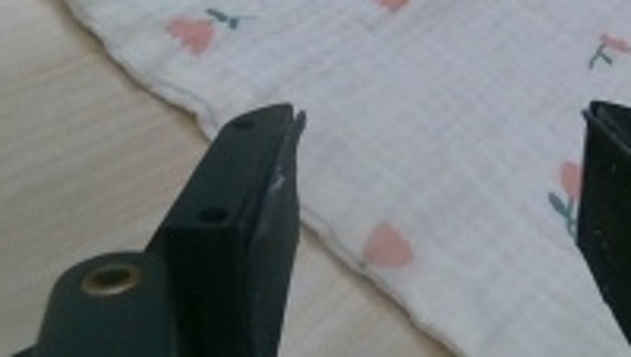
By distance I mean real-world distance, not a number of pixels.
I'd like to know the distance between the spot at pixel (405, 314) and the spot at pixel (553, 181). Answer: about 7.6 cm
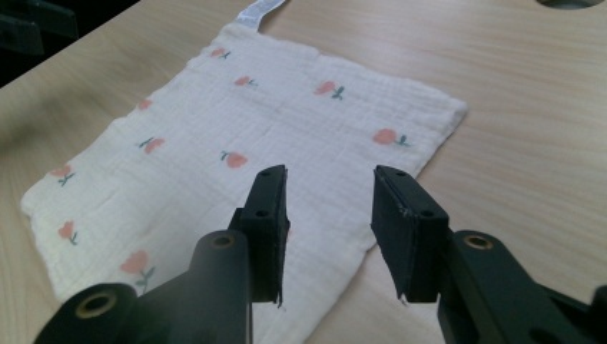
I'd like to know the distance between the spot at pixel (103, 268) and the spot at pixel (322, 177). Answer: about 16.2 cm
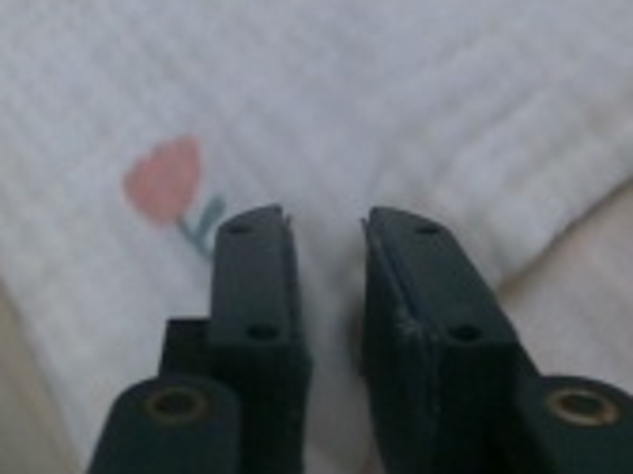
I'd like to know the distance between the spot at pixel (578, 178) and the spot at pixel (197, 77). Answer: about 6.3 cm
